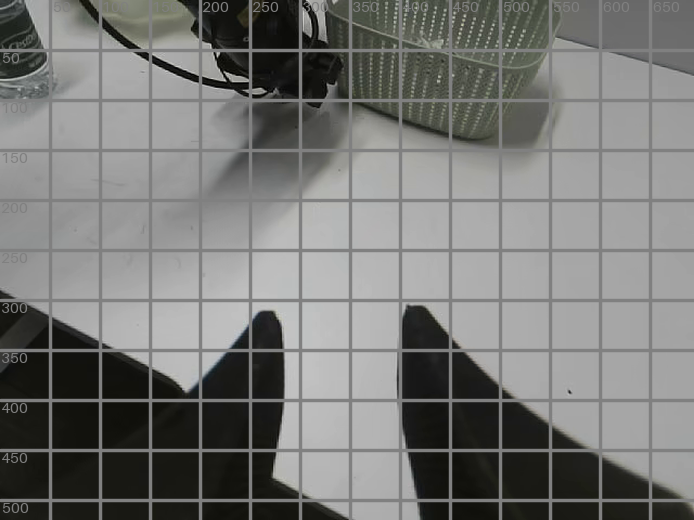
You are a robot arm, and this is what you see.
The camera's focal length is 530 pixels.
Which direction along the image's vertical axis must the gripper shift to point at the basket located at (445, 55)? up
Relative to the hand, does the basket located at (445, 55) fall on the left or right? right
